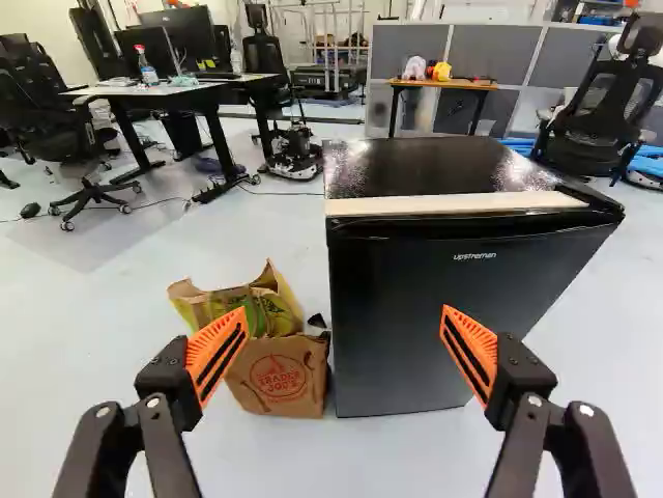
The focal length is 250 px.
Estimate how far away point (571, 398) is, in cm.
87.0
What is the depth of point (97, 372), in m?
0.949
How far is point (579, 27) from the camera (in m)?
2.074
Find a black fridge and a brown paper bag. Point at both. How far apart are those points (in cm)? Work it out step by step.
Black fridge: pixel (457, 222), depth ≈ 35.6 cm
Brown paper bag: pixel (277, 376), depth ≈ 76.7 cm
Difference across the image ≈ 55.5 cm
Depth difference = 76.7 - 35.6 = 41.1 cm
Total distance = sqrt(difference across the image^2 + depth difference^2) = sqrt(55.5^2 + 41.1^2) = 69.1 cm
